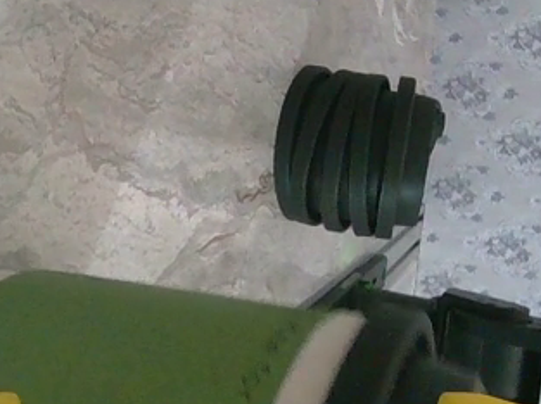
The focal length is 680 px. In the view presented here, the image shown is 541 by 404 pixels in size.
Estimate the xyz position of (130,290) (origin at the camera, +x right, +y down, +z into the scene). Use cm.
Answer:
(-3.2, 2.0, 15.2)

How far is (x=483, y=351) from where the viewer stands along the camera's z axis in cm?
45.4

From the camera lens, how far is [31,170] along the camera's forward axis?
18.8 cm

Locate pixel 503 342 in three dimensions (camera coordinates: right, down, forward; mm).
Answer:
(148, 89, 447)

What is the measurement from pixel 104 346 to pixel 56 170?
0.083m

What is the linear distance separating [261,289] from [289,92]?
0.106 m

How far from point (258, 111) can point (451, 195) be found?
522 millimetres

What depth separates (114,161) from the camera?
225 mm

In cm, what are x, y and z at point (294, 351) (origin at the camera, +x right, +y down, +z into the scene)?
(0.4, 2.6, 12.0)

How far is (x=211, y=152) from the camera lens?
0.291m

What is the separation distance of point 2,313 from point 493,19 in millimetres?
717

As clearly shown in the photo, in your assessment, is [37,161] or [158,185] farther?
[158,185]

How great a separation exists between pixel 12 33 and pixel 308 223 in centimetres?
23.5

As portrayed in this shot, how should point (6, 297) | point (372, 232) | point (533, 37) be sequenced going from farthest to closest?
point (533, 37)
point (372, 232)
point (6, 297)

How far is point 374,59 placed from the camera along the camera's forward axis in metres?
0.514

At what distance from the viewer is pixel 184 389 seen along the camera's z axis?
4.66 inches

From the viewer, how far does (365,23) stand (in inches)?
18.89

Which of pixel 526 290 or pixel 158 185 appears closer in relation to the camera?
pixel 158 185

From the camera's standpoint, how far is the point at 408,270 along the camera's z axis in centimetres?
77.4

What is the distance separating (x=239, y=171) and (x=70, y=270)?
0.404ft

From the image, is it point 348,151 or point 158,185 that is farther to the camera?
point 348,151

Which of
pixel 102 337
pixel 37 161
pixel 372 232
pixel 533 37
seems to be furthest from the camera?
pixel 533 37

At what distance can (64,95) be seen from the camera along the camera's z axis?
196 millimetres
